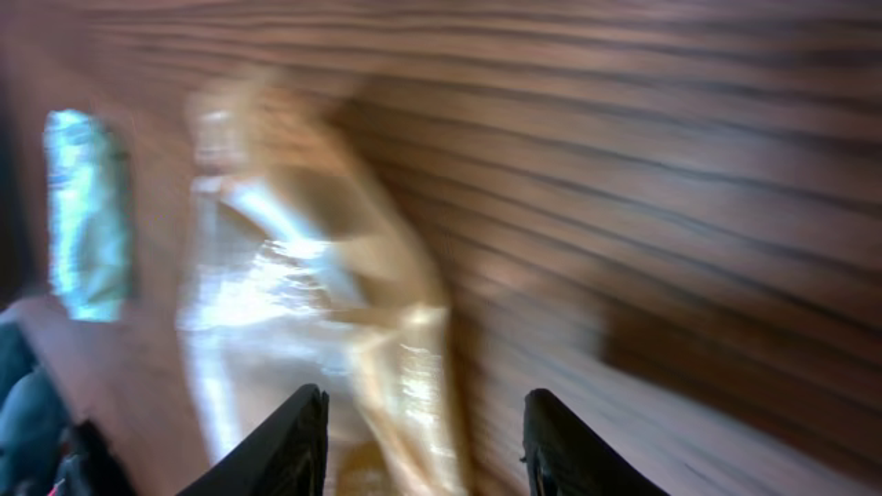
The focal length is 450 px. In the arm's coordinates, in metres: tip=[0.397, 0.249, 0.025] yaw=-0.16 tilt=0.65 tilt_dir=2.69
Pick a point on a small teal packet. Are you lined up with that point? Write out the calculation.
Small teal packet: at (90, 256)
Going straight down, the gripper lands at: (509, 351)
Error right in the image ≈ -0.276 m
Error up in the image ≈ -0.018 m (measured in the arm's xy plane; from this camera angle, the point appears above the landing spot)
Image right, in the arm's axes = (cos(yaw), sin(yaw)) = (cos(-0.16), sin(-0.16)) = (0.987, -0.159)
Image up, in the arm's axes = (-sin(yaw), cos(yaw)) = (0.159, 0.987)
Move = error right · image right + error up · image up = -0.276 · (0.987, -0.159) + (-0.018) · (0.159, 0.987) = (-0.275, 0.026) m
Target = tip + move = (0.397, 0.249) + (-0.275, 0.026) = (0.122, 0.275) m
Distance to move = √((-0.275)² + 0.026²) = 0.276 m
Lined up (within 0.02 m)? 0.276 ≥ 0.02, so no
